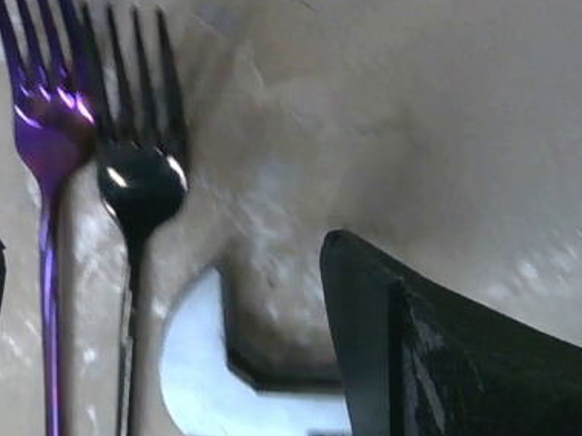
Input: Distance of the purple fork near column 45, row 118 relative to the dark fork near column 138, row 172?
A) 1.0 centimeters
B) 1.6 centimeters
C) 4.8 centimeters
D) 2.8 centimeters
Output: D) 2.8 centimeters
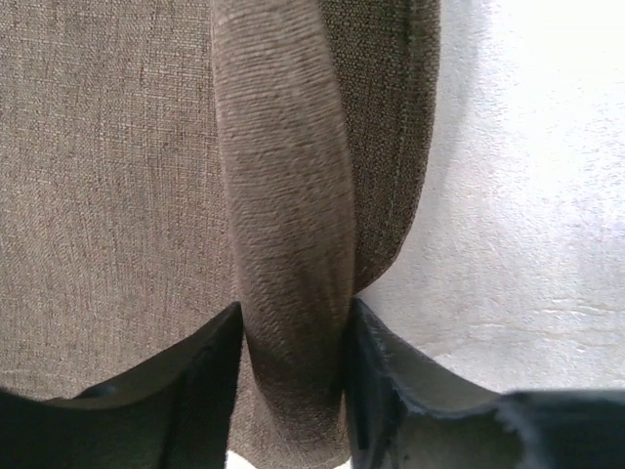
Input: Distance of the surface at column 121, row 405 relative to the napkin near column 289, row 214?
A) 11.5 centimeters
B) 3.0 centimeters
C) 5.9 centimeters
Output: C) 5.9 centimeters
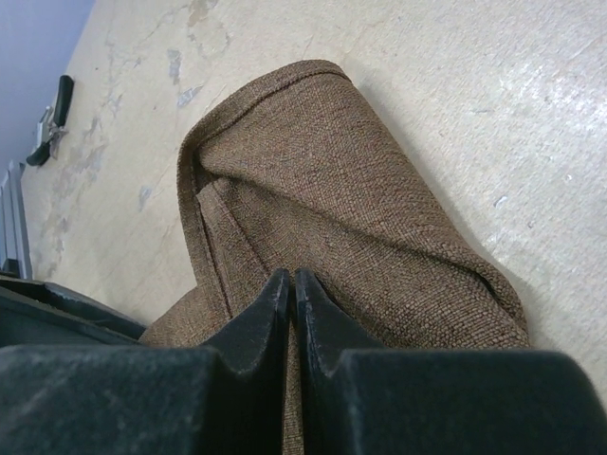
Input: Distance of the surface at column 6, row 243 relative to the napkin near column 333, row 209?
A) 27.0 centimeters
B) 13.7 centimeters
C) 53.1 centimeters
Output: C) 53.1 centimeters
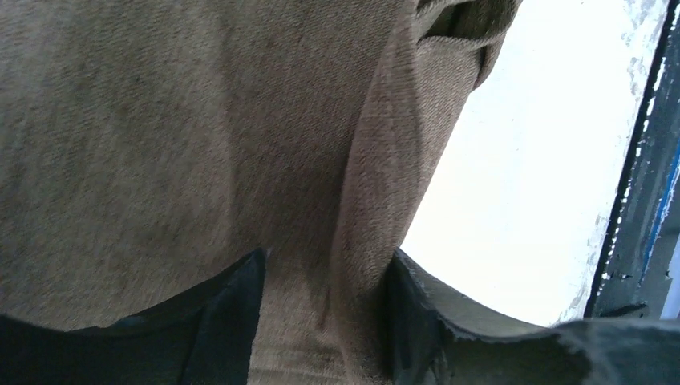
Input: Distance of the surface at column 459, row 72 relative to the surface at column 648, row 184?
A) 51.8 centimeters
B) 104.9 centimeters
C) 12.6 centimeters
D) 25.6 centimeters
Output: D) 25.6 centimeters
